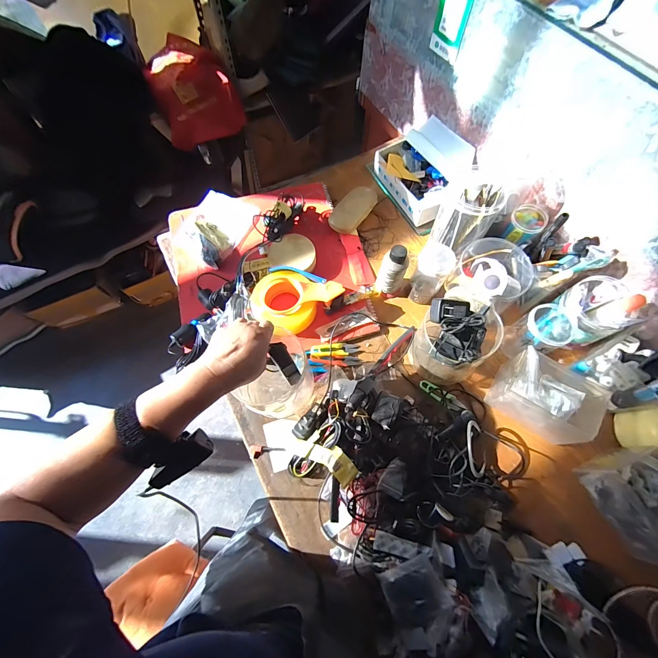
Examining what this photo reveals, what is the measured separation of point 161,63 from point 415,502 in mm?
1517

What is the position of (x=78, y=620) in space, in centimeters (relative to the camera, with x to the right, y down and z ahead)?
(-17.4, 20.3, 21.8)

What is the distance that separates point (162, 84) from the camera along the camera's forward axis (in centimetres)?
107.8

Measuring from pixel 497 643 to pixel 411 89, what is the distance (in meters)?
1.044

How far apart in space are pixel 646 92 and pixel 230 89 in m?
1.216

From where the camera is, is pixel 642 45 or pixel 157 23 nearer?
pixel 642 45

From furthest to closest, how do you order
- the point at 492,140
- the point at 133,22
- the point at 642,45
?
the point at 133,22 > the point at 492,140 > the point at 642,45

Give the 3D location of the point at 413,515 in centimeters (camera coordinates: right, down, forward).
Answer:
(12.9, 28.4, 47.7)

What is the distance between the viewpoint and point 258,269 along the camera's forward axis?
2.205 ft

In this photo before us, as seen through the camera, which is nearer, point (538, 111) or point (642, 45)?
point (642, 45)

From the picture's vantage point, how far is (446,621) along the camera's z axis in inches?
16.17

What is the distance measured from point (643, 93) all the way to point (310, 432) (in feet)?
2.191

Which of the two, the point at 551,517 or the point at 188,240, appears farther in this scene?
the point at 188,240

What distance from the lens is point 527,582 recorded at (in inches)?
18.26

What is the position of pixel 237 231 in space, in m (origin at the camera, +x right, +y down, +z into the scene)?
(-0.208, -0.222, 0.716)

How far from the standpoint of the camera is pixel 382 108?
0.881 m

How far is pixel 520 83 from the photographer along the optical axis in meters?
0.552

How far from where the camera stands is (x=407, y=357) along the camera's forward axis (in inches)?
24.03

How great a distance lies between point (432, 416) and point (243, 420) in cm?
33.4

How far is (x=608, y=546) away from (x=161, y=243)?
0.995 m

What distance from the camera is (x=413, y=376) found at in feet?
1.966

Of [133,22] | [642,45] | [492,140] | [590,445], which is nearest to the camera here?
[642,45]

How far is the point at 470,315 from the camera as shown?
516 mm
